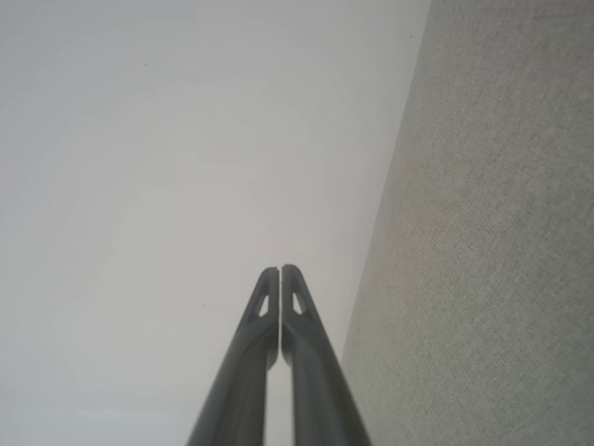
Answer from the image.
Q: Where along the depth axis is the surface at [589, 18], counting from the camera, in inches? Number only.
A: 5.6
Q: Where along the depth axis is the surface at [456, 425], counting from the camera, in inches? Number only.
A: 9.2
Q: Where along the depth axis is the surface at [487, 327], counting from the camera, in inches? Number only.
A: 8.1
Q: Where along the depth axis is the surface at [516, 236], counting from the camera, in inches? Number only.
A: 7.2
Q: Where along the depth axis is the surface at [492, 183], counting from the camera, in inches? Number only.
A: 8.1
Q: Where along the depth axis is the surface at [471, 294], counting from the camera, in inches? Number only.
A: 8.8
